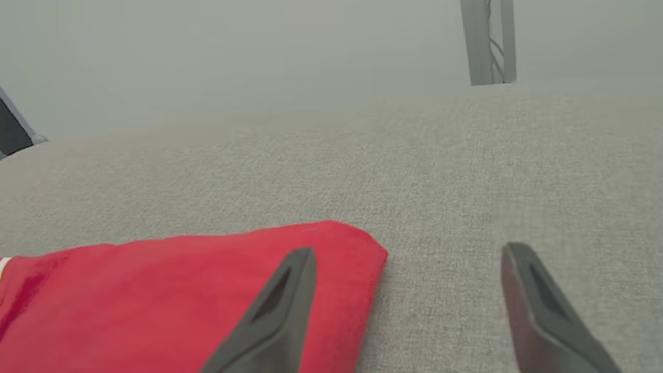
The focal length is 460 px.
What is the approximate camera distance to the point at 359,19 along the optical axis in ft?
2.33

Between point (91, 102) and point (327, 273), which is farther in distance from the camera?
point (91, 102)

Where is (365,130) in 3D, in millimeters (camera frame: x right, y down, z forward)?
(27, -44, 369)

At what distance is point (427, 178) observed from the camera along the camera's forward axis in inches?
11.32

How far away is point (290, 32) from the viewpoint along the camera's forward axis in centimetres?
76.2

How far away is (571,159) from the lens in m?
0.25

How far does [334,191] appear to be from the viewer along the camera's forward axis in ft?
1.01

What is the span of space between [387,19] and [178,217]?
486mm

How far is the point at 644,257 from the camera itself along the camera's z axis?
18.0 centimetres

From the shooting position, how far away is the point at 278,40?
777 millimetres

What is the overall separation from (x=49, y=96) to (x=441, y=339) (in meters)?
1.04

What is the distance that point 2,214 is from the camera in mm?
437

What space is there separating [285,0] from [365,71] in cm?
15.8

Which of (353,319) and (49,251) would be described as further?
(49,251)

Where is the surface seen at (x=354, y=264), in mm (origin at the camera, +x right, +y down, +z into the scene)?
(11, 36, 212)

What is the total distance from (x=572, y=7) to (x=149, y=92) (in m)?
0.74

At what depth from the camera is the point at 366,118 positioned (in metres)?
0.39

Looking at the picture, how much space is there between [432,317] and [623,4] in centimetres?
58.9

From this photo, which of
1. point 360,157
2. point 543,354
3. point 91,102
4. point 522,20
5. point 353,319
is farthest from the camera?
point 91,102

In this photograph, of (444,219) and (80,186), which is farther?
(80,186)

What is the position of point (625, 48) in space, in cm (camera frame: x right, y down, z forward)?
(40.6, -19.5, 59.6)

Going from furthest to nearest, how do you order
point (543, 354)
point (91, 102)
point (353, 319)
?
point (91, 102), point (353, 319), point (543, 354)

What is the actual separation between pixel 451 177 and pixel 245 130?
223 millimetres
